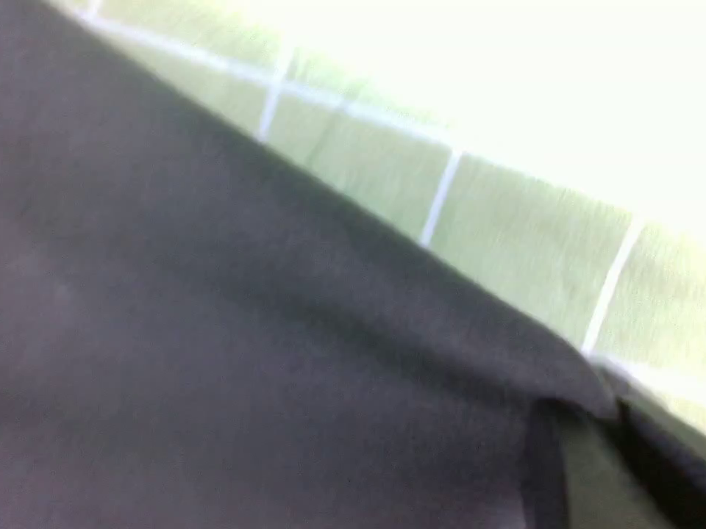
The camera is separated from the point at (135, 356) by 15.6 cm.
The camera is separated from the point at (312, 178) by 15.5 cm.
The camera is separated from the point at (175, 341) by 15.6 cm.
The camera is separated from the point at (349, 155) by 15.2 cm.
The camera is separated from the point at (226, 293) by 15.4 cm.
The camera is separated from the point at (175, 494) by 15.8 cm.
